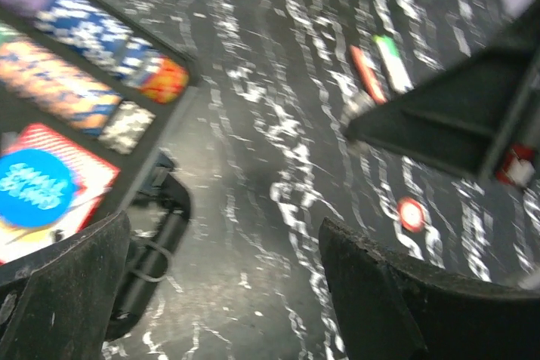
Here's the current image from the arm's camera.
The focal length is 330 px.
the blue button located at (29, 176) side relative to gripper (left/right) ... Left.
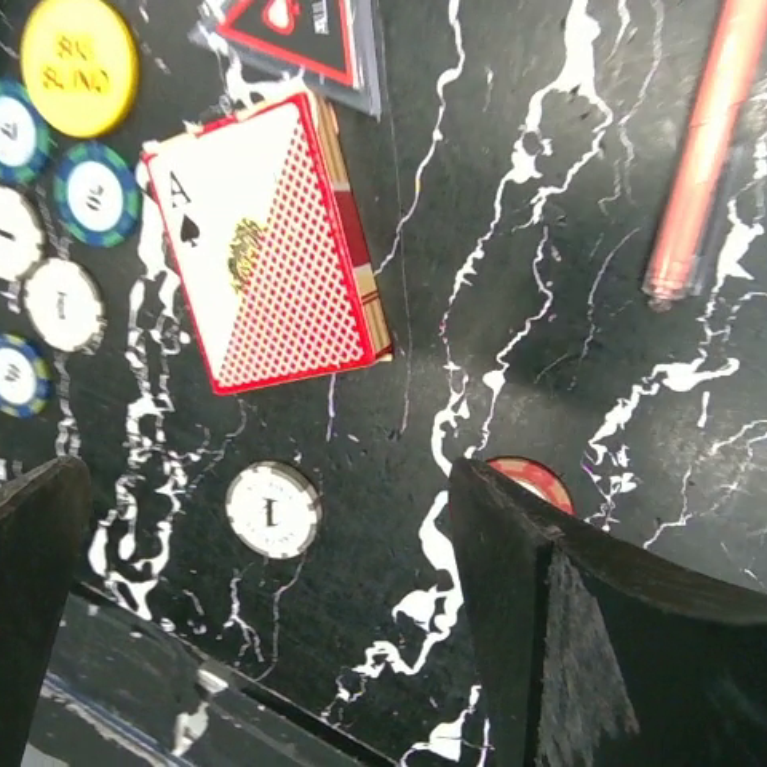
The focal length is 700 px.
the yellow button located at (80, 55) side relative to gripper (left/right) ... Left.
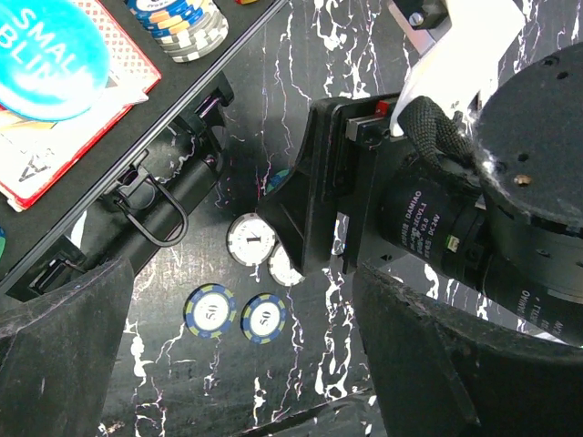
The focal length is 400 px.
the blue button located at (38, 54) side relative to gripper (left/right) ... Left.
